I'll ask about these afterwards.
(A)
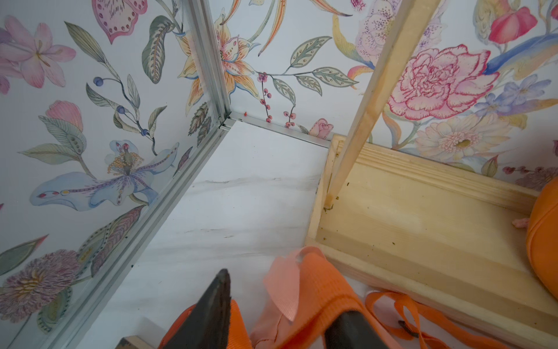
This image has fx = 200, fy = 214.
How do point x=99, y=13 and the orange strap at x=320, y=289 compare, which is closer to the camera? The orange strap at x=320, y=289.
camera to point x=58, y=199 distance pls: ~27.3 cm.
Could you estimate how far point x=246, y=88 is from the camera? ~48.4 cm.
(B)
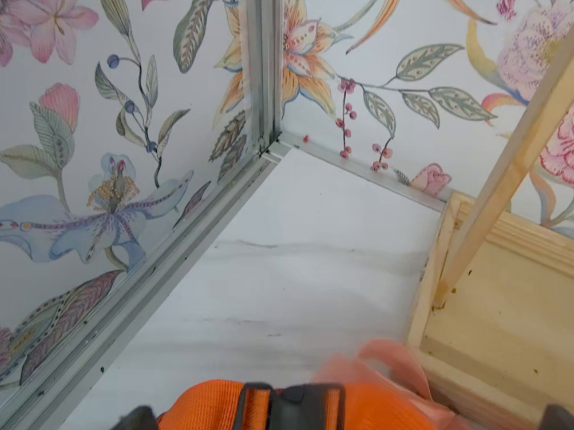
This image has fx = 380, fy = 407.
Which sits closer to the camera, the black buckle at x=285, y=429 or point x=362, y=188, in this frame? The black buckle at x=285, y=429.
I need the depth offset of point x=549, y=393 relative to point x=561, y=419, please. ~28.9 cm.
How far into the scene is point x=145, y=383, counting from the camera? ~39.0 cm.
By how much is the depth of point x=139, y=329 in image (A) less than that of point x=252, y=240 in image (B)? 21.6 cm.
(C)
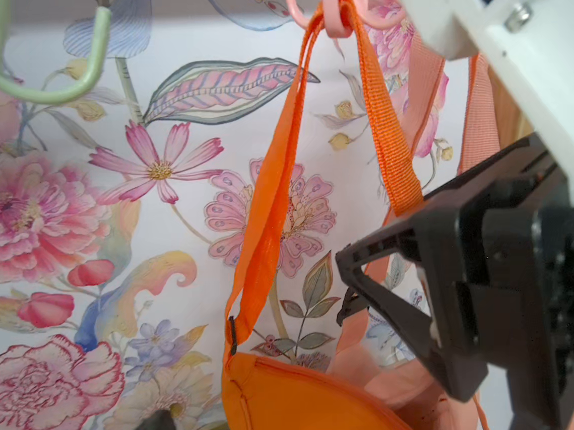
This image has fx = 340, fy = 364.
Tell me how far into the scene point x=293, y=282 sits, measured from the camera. ~43.6 cm.
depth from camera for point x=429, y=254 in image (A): ~32.8 cm.
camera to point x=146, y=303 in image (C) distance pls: ~39.4 cm.
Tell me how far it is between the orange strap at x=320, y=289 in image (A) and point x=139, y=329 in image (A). ~33.2 cm.
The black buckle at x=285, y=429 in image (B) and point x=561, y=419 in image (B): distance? ~16.2 cm.
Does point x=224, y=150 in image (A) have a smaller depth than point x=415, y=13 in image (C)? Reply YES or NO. NO.
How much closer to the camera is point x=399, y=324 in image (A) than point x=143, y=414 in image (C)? 17.0 cm.
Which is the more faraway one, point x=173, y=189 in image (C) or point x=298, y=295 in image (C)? Point x=298, y=295 in image (C).
